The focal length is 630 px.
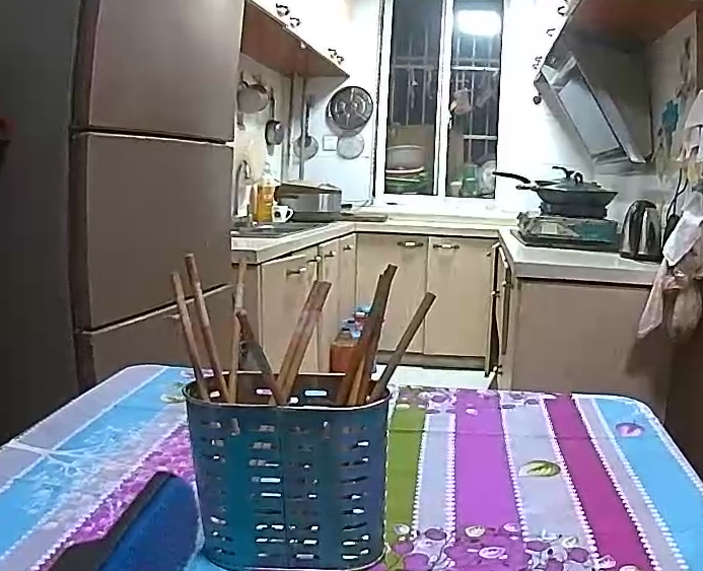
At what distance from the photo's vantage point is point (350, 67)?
3657mm

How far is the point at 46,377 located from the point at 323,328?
5.789 ft

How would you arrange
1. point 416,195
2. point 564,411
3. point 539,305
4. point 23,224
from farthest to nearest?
point 416,195 → point 539,305 → point 23,224 → point 564,411

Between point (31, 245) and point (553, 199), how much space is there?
1.962m

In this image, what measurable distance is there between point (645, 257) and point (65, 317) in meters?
1.807

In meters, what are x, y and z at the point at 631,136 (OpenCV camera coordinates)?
(1.083, -0.600, 2.226)

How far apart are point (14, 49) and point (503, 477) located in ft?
3.763

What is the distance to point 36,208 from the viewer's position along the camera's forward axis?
3.469 ft

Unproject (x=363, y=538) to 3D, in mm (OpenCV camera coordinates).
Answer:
(5, 193, 451)

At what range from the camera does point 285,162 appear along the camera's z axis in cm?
373.5

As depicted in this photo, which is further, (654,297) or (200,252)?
(654,297)

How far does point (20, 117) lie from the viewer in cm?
104.7

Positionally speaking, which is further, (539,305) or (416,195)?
(416,195)

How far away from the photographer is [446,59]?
3711 mm

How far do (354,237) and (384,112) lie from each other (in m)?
0.975

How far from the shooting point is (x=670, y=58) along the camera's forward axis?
195.2 cm

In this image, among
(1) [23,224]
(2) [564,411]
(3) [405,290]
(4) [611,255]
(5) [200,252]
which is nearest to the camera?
(2) [564,411]

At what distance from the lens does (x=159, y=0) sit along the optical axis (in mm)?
1124

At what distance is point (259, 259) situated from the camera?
2.002 m

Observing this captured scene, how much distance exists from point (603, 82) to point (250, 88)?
179.1 cm

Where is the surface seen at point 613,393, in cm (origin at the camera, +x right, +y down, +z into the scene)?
(81.4, 33.9, 181.0)

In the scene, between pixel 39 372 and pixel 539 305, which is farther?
pixel 539 305

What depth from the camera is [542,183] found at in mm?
2630
